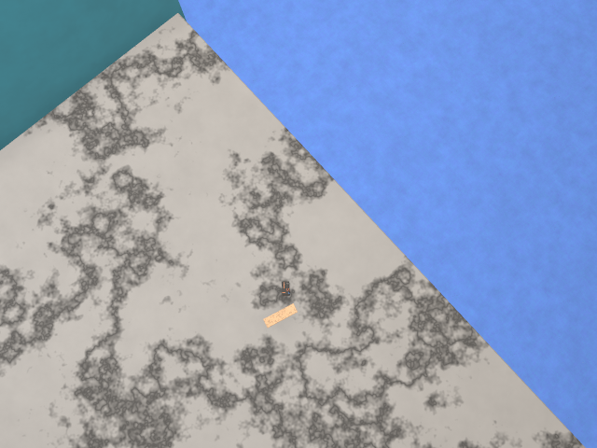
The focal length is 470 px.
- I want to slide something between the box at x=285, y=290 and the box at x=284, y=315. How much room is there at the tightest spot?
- approximately 16 millimeters
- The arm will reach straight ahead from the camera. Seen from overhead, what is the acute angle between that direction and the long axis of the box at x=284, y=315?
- approximately 62°
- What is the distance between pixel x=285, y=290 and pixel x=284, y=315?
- approximately 62 millimeters
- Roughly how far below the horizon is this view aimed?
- approximately 80°
